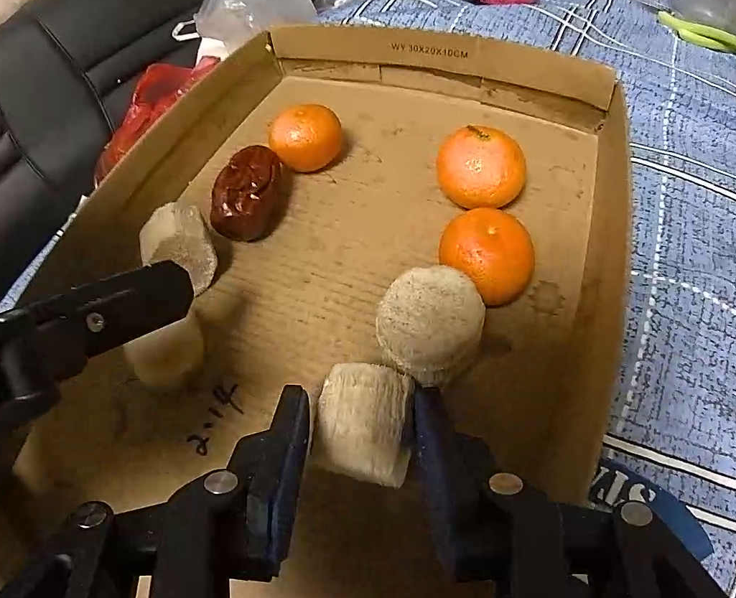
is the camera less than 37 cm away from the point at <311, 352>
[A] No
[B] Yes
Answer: B
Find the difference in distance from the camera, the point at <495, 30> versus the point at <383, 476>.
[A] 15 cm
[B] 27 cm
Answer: A
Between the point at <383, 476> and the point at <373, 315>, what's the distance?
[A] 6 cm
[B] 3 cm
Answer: A
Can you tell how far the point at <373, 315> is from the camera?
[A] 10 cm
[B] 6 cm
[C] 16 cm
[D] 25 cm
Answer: C
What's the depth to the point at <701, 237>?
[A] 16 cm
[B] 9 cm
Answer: A
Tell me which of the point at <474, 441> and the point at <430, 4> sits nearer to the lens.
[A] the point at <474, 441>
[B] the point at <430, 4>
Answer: A
